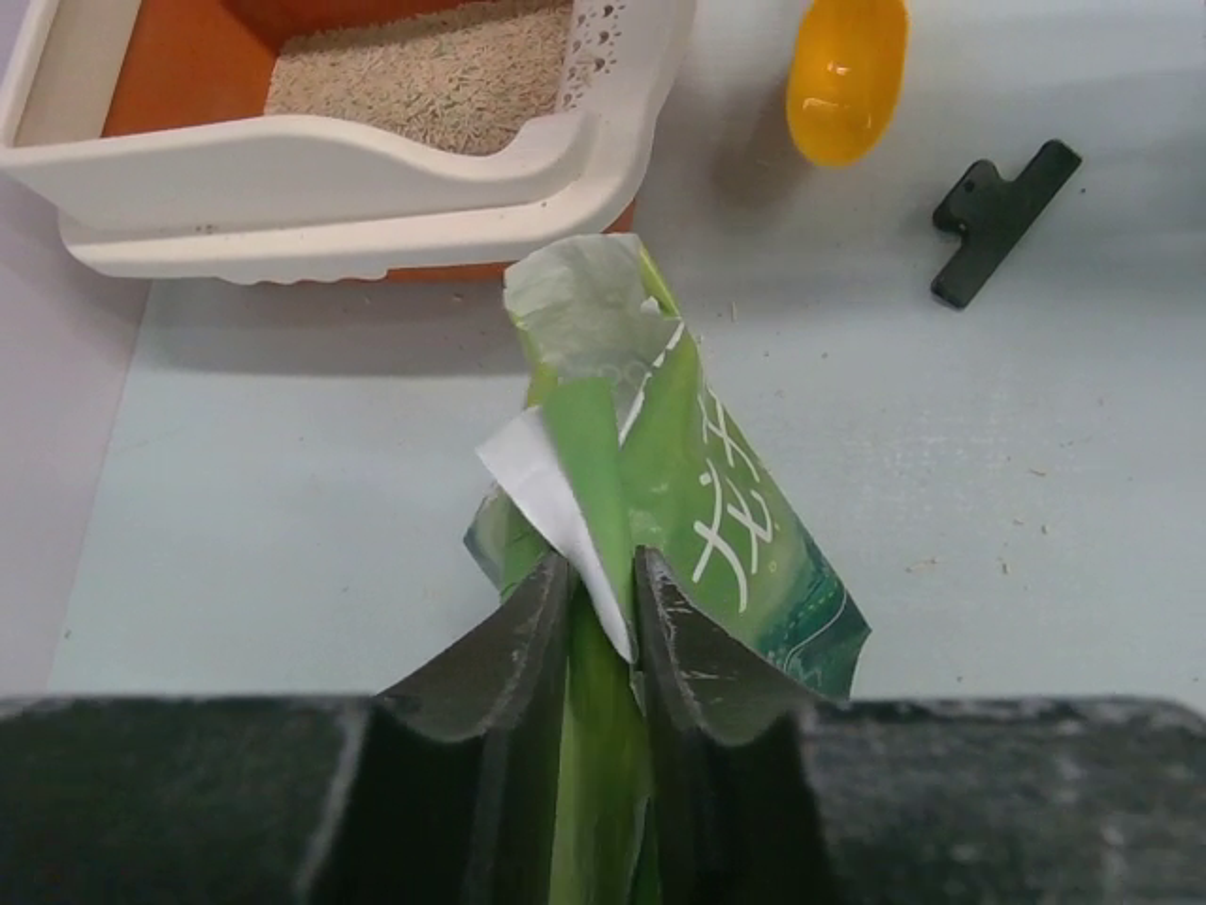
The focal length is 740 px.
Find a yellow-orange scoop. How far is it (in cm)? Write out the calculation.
Position in the image: (848, 66)
Edges: (792, 71), (900, 88)
Apparent size = sqrt((900 - 792)**2 + (88 - 71)**2) = 109 px
True size ~ 5.7 cm
Depth = focal length * true size / apparent size = 740 * 5.7 / 109 = 38.7 cm
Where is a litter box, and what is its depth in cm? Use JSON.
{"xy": [298, 180], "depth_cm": 36.8}
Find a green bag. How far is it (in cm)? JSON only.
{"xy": [651, 489], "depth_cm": 19.3}
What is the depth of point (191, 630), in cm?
49.1
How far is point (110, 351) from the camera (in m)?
0.549
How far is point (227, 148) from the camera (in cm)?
35.5
